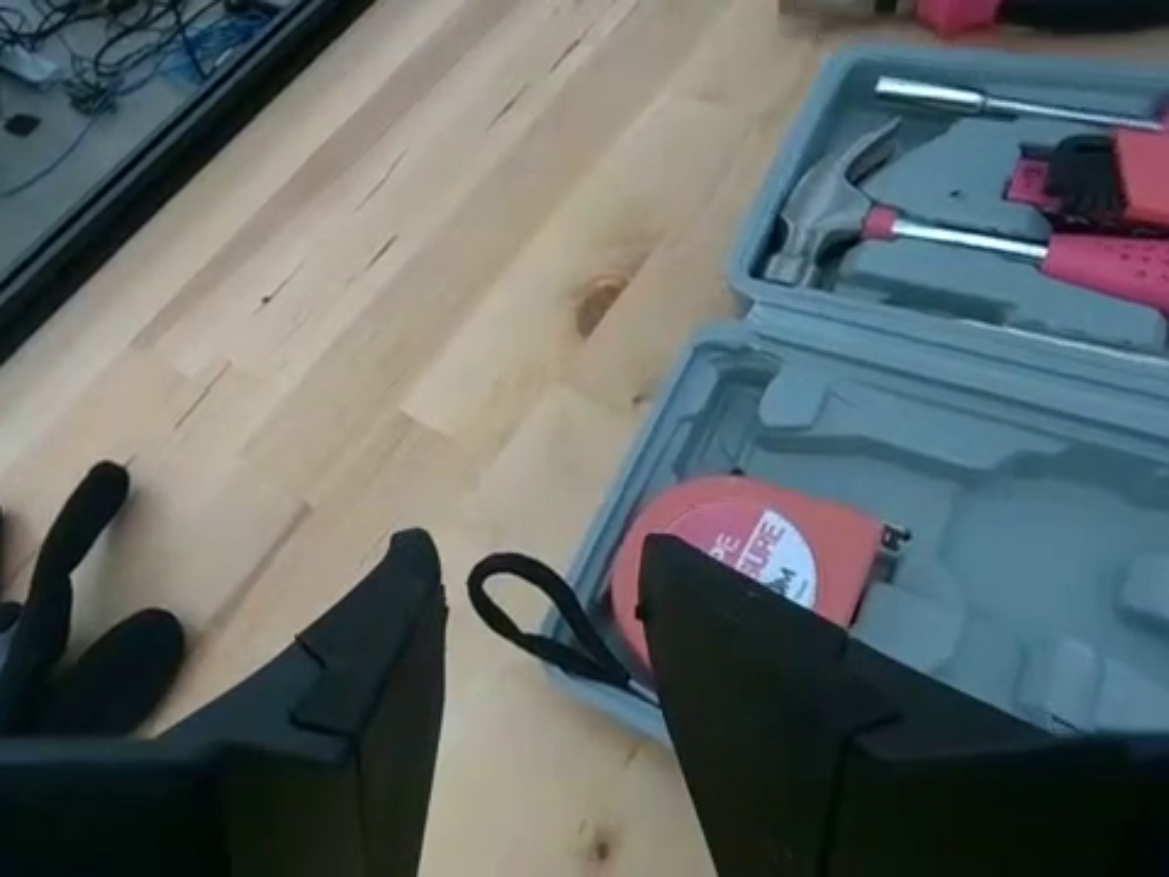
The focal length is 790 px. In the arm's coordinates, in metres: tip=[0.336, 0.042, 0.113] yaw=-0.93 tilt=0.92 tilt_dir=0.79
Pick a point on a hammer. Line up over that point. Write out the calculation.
Hammer: at (834, 215)
Where the gripper would land: (602, 754)
Error right in the image ≈ 0.091 m
Error up in the image ≈ 0.158 m
Image right, in the arm's axes = (cos(yaw), sin(yaw)) = (cos(-0.93), sin(-0.93)) = (0.598, -0.802)
Image up, in the arm's axes = (-sin(yaw), cos(yaw)) = (0.802, 0.598)
Move = error right · image right + error up · image up = 0.091 · (0.598, -0.802) + 0.158 · (0.802, 0.598) = (0.181, 0.022) m
Target = tip + move = (0.336, 0.042) + (0.181, 0.022) = (0.517, 0.064) m
Length of the move = √(0.181² + 0.022²) = 0.182 m
Lined up before the move (within 0.02 m)? 0.182 ≥ 0.02, so no
